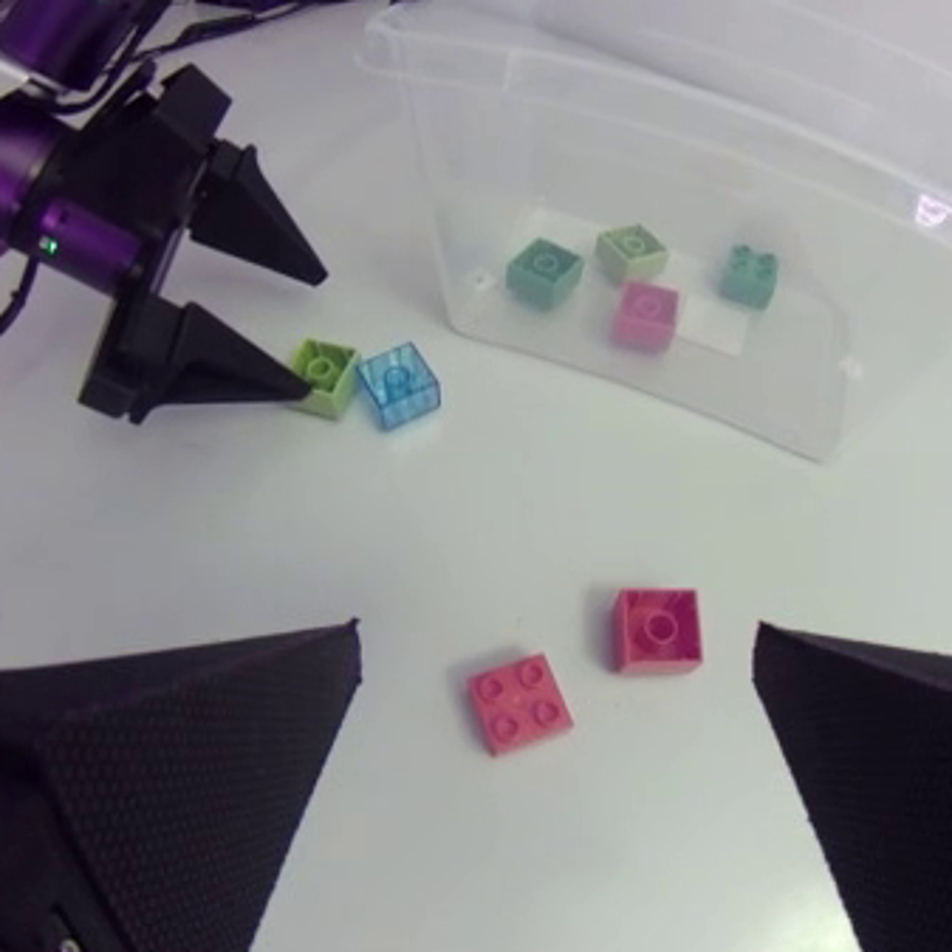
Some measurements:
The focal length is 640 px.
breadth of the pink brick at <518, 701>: 3cm
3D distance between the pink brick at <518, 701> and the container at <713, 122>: 21cm
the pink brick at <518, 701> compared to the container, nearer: the container
